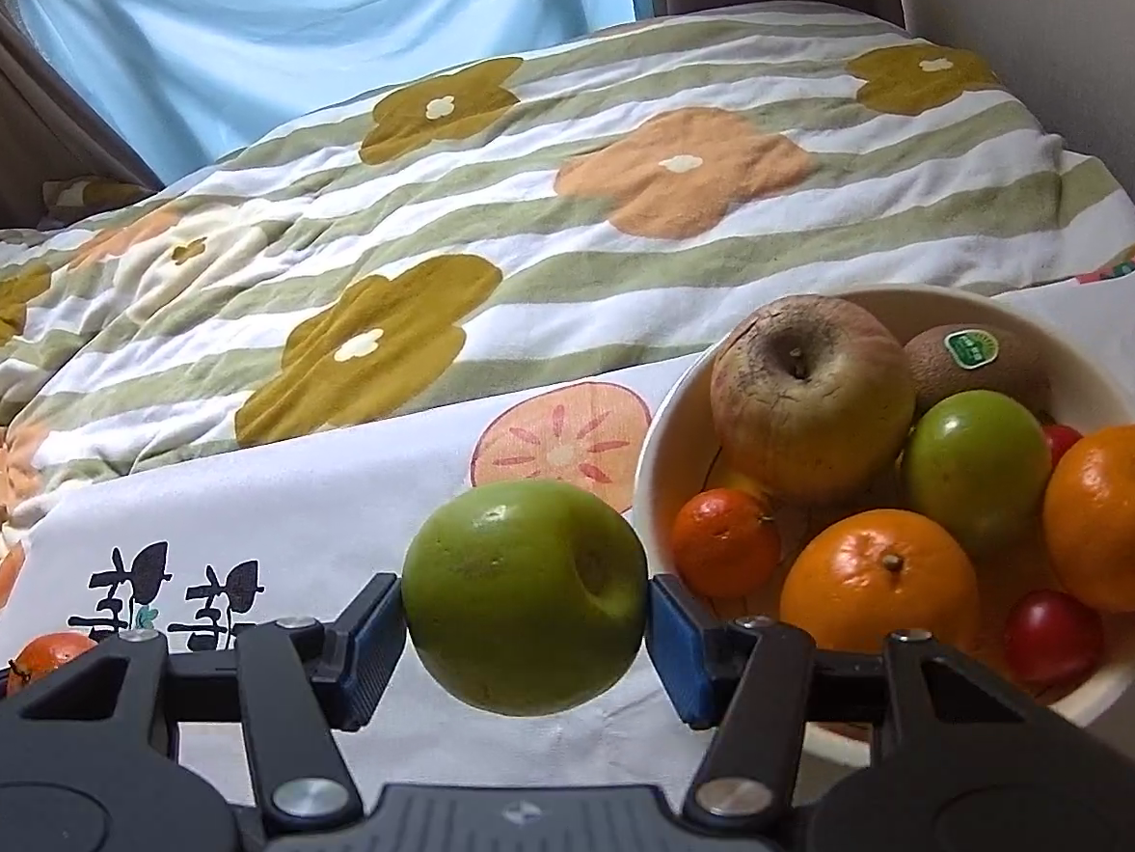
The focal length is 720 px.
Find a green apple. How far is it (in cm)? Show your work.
Pixel: (522, 581)
Edges: (403, 597), (645, 597)
Size in pixels = 645 − 403 = 242 px
Actual size ≈ 4.4 cm
Depth = focal length × actual size ÷ size in pixels = 720 × 4.4 ÷ 242 = 13.1 cm
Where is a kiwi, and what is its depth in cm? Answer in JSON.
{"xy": [951, 358], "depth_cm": 22.9}
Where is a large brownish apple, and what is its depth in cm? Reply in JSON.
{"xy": [811, 380], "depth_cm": 21.7}
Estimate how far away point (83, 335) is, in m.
0.960
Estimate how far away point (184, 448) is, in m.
0.716
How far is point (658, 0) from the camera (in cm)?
126.4
